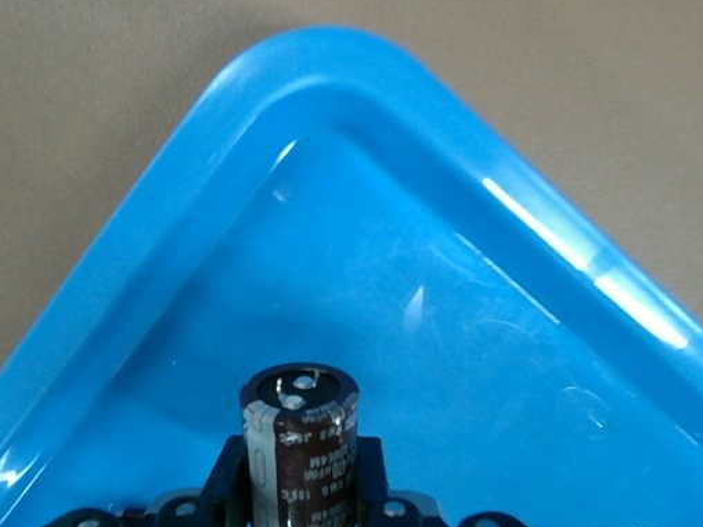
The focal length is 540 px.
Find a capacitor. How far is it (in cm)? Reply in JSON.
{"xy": [299, 405], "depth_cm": 13.2}
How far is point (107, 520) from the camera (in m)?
0.11
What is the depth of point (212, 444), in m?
0.18
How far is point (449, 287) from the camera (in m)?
0.17
